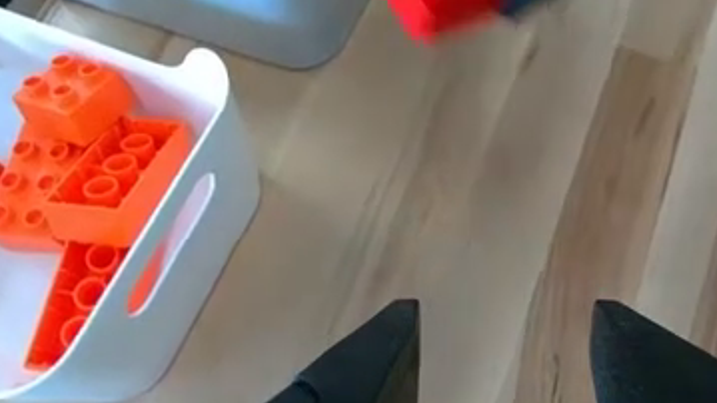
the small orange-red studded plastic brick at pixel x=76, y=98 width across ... 1.6 inches
